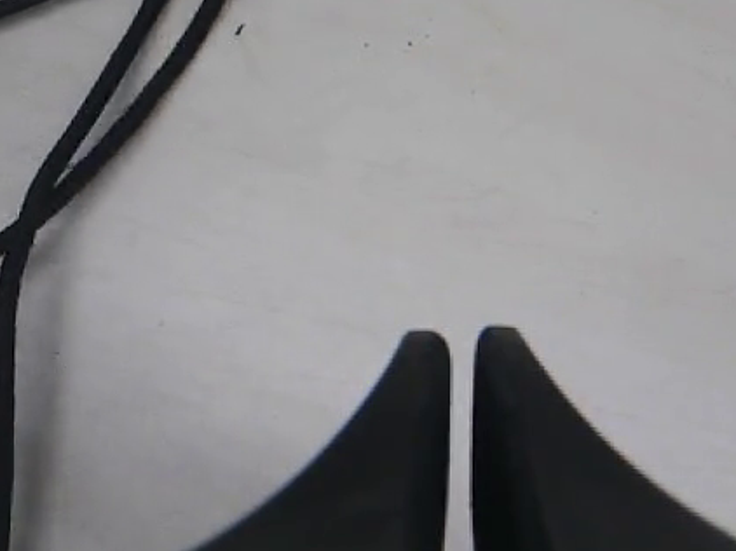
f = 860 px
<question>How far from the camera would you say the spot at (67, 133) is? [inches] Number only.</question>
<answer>11.7</answer>
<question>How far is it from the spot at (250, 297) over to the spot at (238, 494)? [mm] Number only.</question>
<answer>61</answer>
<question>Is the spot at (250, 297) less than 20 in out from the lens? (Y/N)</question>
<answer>Y</answer>
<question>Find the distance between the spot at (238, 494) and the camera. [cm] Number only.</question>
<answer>27.4</answer>
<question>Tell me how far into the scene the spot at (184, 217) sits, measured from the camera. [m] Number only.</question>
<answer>0.296</answer>
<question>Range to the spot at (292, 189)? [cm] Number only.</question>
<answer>29.8</answer>
